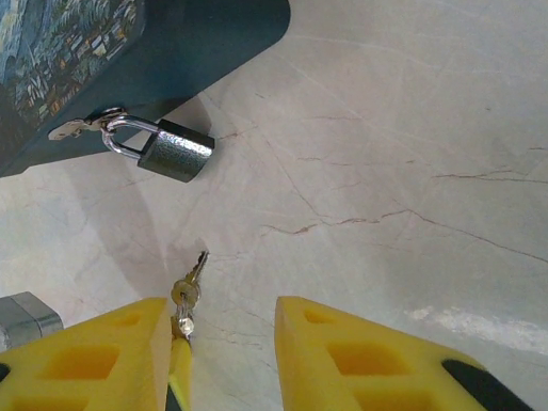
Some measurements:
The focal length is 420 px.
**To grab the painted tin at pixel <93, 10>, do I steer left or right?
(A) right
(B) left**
B

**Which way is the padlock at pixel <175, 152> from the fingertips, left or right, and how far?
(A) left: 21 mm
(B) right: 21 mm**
A

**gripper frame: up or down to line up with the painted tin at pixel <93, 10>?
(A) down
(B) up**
B

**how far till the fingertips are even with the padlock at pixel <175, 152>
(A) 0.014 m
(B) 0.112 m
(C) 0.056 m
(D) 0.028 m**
B

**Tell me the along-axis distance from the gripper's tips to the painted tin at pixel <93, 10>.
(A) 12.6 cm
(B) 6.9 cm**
B

